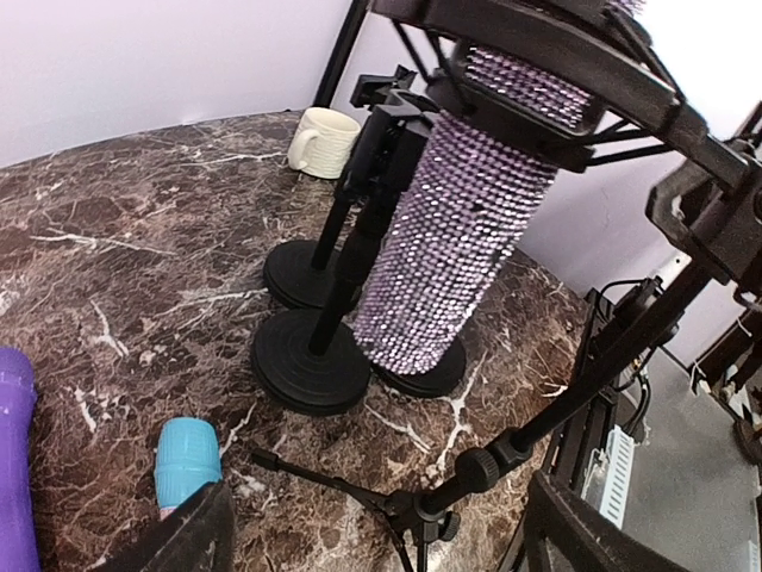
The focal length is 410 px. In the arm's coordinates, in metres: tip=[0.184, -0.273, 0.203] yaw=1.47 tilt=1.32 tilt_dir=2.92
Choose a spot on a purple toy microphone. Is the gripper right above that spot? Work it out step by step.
Purple toy microphone: at (22, 392)
Going straight down, the gripper lands: below the picture
Error right in the picture ≈ -0.187 m
Error up in the picture ≈ 0.070 m
Picture right, in the arm's axes = (cos(yaw), sin(yaw)) = (cos(1.47), sin(1.47)) = (0.101, 0.995)
Picture up, in the arm's axes = (-sin(yaw), cos(yaw)) = (-0.995, 0.101)
Move = error right · picture right + error up · picture up = -0.187 · (0.101, 0.995) + 0.070 · (-0.995, 0.101) = (-0.089, -0.179) m
New position = tip + move = (0.184, -0.273) + (-0.089, -0.179) = (0.095, -0.452) m
Distance to move = √((-0.089)² + (-0.179)²) = 0.200 m
Lined up (within 0.02 m)? 0.200 ≥ 0.02, so no
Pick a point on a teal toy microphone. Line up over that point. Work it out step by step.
Teal toy microphone: at (188, 464)
Going straight down, the gripper lands: below the picture
Error right in the picture ≈ -0.059 m
Error up in the picture ≈ 0.060 m
Picture right, in the arm's axes = (cos(yaw), sin(yaw)) = (cos(1.47), sin(1.47)) = (0.101, 0.995)
Picture up, in the arm's axes = (-sin(yaw), cos(yaw)) = (-0.995, 0.101)
Move = error right · picture right + error up · picture up = -0.059 · (0.101, 0.995) + 0.060 · (-0.995, 0.101) = (-0.066, -0.053) m
New position = tip + move = (0.184, -0.273) + (-0.066, -0.053) = (0.118, -0.326) m
Distance to move = √((-0.066)² + (-0.053)²) = 0.085 m
Lined up before the move (within 0.02 m)? 0.085 ≥ 0.02, so no
